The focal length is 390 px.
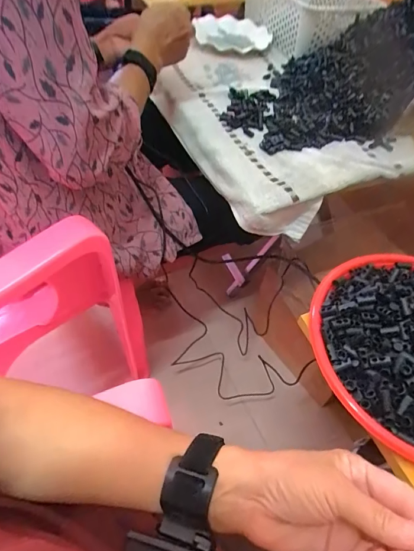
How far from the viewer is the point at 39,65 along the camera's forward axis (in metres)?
0.369

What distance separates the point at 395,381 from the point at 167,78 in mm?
574

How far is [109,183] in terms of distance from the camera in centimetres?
56.3

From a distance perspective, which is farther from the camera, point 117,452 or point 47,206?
point 47,206

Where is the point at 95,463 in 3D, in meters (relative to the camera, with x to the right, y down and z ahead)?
(-0.078, 0.132, 0.270)

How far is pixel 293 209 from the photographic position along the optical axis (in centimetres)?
55.8

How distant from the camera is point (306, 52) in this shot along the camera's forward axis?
0.797 m

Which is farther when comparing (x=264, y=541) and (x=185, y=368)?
(x=185, y=368)

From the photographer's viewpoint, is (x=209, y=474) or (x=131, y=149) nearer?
(x=209, y=474)

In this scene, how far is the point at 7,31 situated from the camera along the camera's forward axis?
359 mm

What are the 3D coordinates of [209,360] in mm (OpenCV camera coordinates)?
(7, 202, 914)

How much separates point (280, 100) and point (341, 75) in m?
0.119

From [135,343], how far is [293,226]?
0.372 meters

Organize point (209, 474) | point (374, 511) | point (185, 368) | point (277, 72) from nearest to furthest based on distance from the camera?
point (374, 511)
point (209, 474)
point (277, 72)
point (185, 368)

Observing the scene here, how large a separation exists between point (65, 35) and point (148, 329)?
70.9 cm

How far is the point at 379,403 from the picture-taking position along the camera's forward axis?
339 mm

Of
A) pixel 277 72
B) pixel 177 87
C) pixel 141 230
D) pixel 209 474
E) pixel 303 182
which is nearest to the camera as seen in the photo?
pixel 209 474

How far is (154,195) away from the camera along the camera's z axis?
0.648 m

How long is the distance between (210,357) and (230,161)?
1.599 feet

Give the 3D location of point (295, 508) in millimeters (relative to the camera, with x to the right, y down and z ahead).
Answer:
(55, 145, 237)

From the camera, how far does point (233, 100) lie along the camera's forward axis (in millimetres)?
701

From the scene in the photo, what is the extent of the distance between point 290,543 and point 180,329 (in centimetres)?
73.9

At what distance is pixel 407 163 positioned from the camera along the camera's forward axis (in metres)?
0.606
